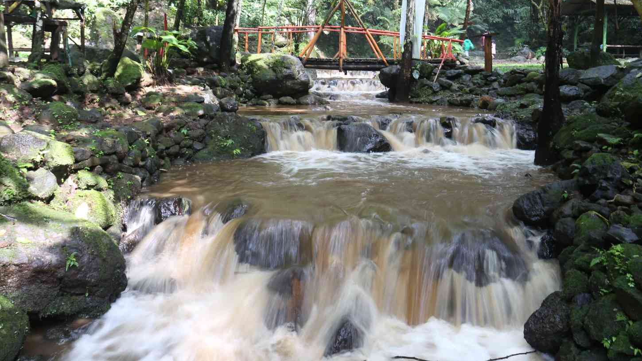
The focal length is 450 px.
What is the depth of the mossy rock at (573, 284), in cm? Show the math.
Edges: (571, 268), (571, 299)
True size ~ 28.0 cm
Size in pixels = 299 - 268 = 31 px
Distance = focal length * true size / size in pixels = 450 * 28.0 / 31 = 406.5 cm
